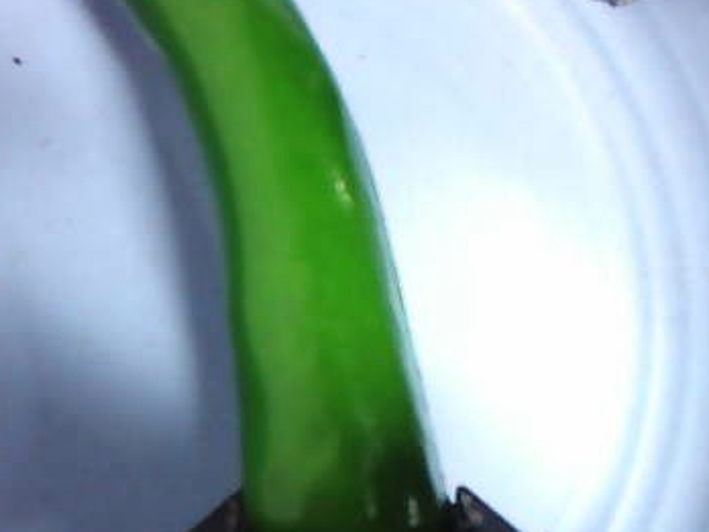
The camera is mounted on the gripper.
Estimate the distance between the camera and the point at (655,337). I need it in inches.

8.3

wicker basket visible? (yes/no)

No

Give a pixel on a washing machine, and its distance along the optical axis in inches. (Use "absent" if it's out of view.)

absent

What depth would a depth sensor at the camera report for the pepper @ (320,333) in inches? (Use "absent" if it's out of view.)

5.0

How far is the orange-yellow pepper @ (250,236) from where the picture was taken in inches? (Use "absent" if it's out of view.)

absent

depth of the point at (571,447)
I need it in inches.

7.9

